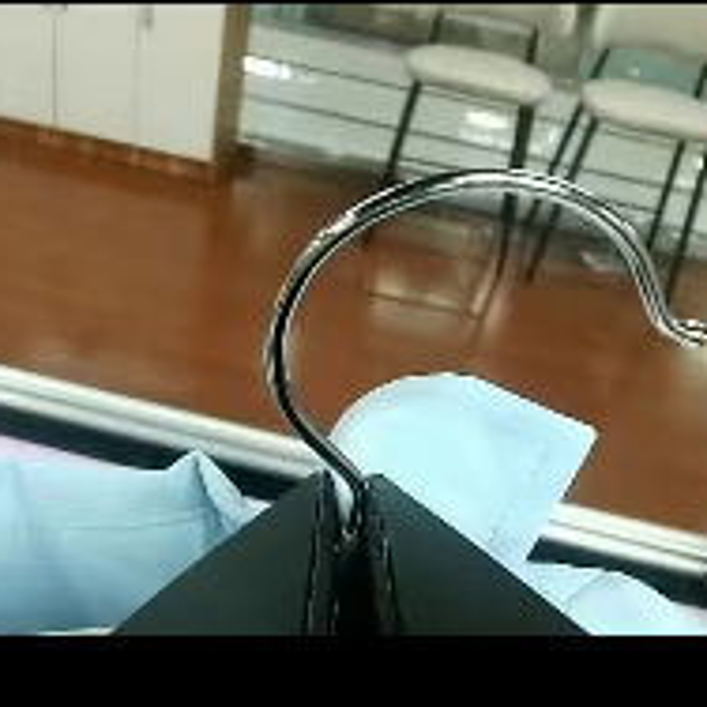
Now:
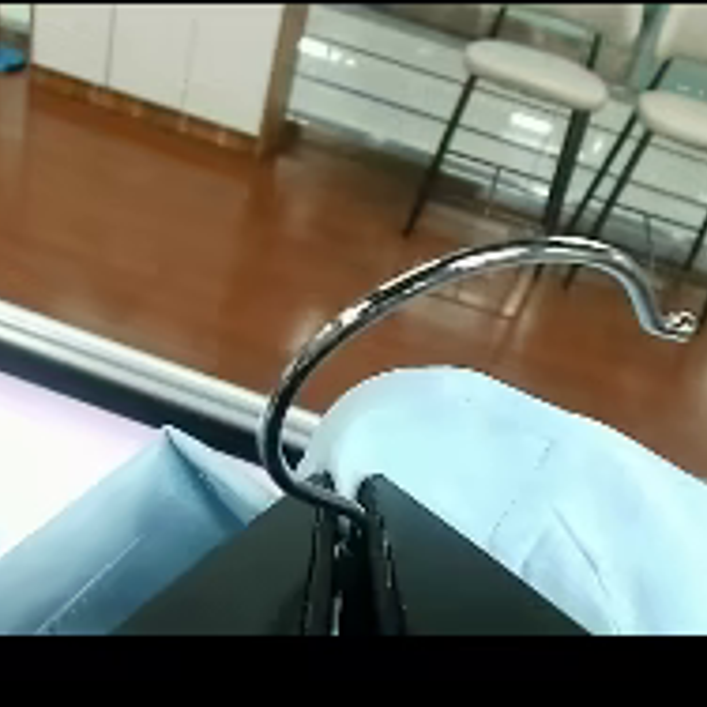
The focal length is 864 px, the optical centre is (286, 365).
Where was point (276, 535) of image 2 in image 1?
on the gripper
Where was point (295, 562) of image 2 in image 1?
on the gripper
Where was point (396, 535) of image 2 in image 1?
on the gripper
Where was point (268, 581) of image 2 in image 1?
on the gripper
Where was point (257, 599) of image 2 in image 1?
on the gripper
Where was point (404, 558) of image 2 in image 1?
on the gripper
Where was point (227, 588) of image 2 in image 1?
on the gripper
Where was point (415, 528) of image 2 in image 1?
on the gripper
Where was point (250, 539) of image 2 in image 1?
on the gripper
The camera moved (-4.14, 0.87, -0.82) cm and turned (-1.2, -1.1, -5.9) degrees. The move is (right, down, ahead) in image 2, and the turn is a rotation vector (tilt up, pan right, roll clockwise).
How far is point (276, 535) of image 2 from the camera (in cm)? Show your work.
Match in image 1: it moves with the camera, so can't triangulate
Estimated depth ~ 13.1 cm
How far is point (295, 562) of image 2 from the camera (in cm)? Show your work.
Match in image 1: it moves with the camera, so can't triangulate
Estimated depth ~ 12.3 cm
